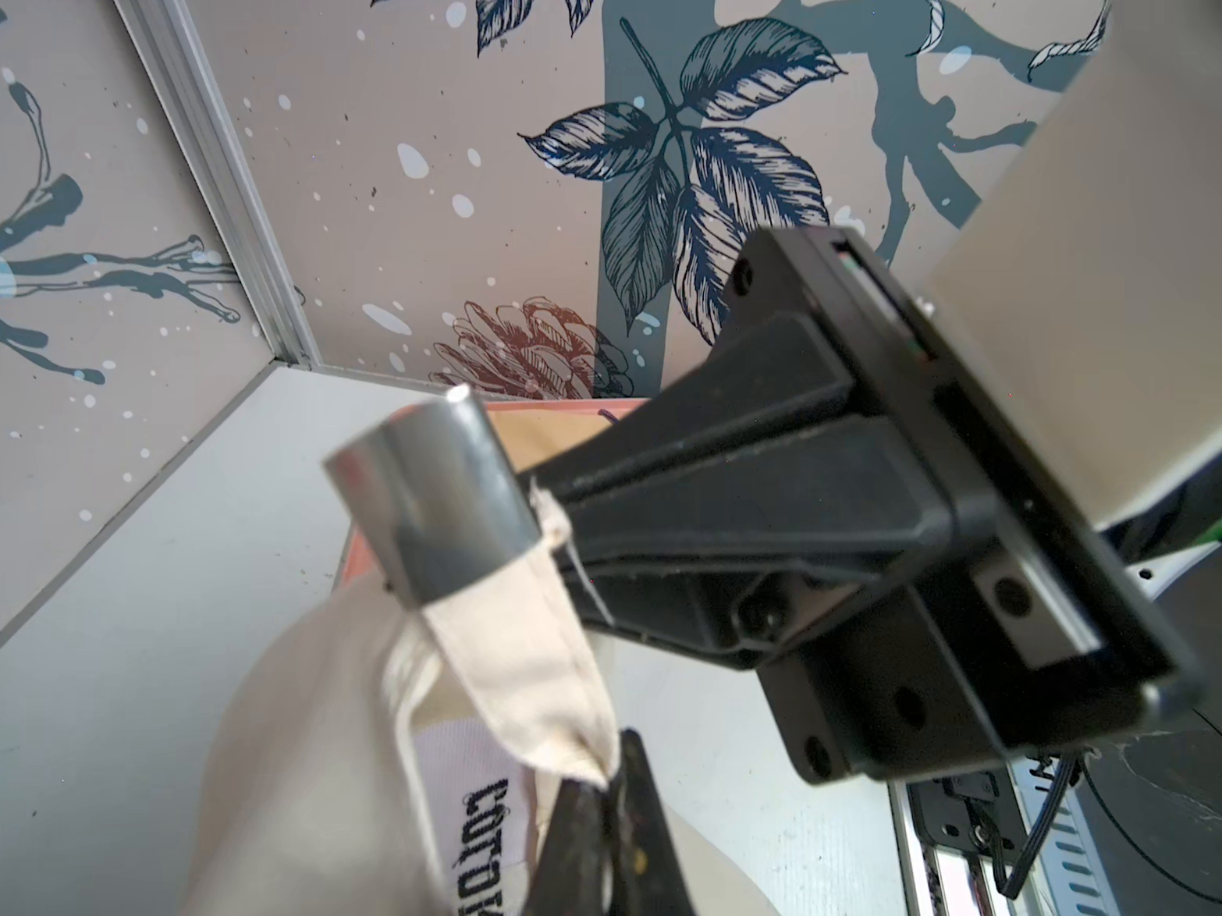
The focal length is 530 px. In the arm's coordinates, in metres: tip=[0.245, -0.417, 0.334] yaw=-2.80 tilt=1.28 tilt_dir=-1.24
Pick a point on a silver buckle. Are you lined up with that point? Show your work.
Silver buckle: at (431, 502)
Going straight down, the gripper lands at: (597, 755)
Error right in the image ~ -0.023 m
Error up in the image ~ 0.012 m
Image right, in the arm's axes = (cos(yaw), sin(yaw)) = (cos(-2.80), sin(-2.80)) = (-0.942, -0.335)
Image up, in the arm's axes = (-sin(yaw), cos(yaw)) = (0.335, -0.942)
Move = error right * image right + error up * image up = -0.023 * (-0.942, -0.335) + 0.012 * (0.335, -0.942) = (0.026, -0.004) m
Target = tip + move = (0.245, -0.417) + (0.026, -0.004) = (0.271, -0.421) m
Distance to move = sqrt(0.026**2 + (-0.004)**2) = 0.026 m
Lined up (within 0.02 m)? 0.026 >= 0.02, so no
